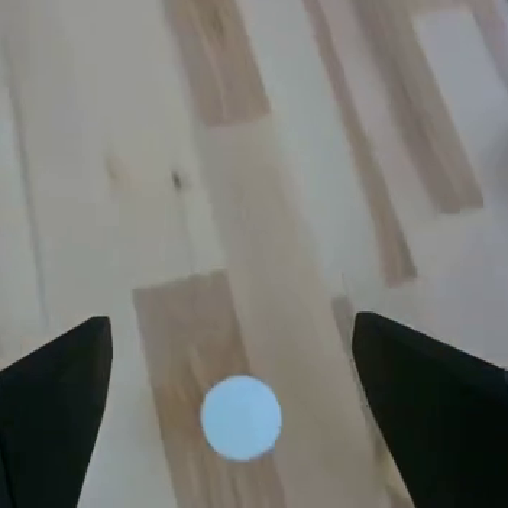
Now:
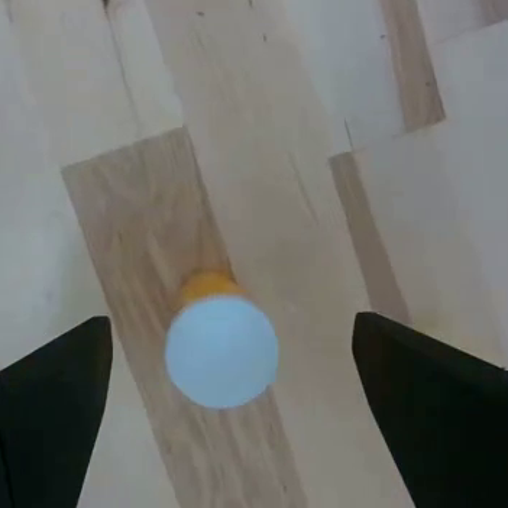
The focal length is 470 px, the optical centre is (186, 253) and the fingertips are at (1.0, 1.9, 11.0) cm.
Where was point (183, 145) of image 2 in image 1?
[222, 282]
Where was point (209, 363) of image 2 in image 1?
[232, 426]
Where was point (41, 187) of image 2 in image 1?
[116, 302]
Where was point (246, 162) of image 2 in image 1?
[268, 298]
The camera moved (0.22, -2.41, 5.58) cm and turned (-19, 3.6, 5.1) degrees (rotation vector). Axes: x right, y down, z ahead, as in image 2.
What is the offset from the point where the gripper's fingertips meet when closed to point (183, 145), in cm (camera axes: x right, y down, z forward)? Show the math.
Match in image 1: (222, 282)
Lens distortion: small
Without the rotation = (222, 282) rotated by (19, -3.6, -5.1) degrees = (188, 121)
Shift in y = 121 - 145 = -24 px
Pixels from centre = 121 - 253 = -132 px
Depth = (focal length × move down - pixels from centre × move ahead) / shift = (470 × (-2.41) - (-132) × 5.58) / (-24) = (-1132.7 - (-736.56)) / (-24) = -396.14 / (-24) = 16.5 cm
Right of the camera = (x - centre x) × depth / focal length = (183 - 186) × 16.5 / 470 = -0.1 cm
Down from the camera = (y - centre y) × depth / focal length = (145 - 253) × 16.5 / 470 = -3.8 cm
From the fingertips = (right, down, depth) - fingertips = (-0.1, -3.8, 16.5) - (1.0, 1.9, 11.0) = (-1.1, -5.7, 5.5) cm
Between the fingers? no
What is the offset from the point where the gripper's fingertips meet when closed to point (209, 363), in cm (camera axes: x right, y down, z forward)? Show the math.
Match in image 1: (232, 426)
Lens distortion: small
Without the rotation = (232, 426) rotated by (19, -3.6, -5.1) degrees = (208, 260)
Shift in y = 260 - 363 = -103 px
Pixels from centre = 260 - 253 = 7 px
Depth = (focal length × move down - pixels from centre × move ahead) / shift = (470 × (-2.41) - 7 × 5.58) / (-103) = (-1132.7 - 39.06) / (-103) = -1171.76 / (-103) = 11.4 cm
Right of the camera = (x - centre x) × depth / focal length = (209 - 186) × 11.4 / 470 = 0.6 cm
Down from the camera = (y - centre y) × depth / focal length = (363 - 253) × 11.4 / 470 = 2.7 cm
From the fingertips = (right, down, depth) - fingertips = (0.6, 2.7, 11.4) - (1.0, 1.9, 11.0) = (-0.4, 0.8, 0.4) cm
Between the fingers? yes
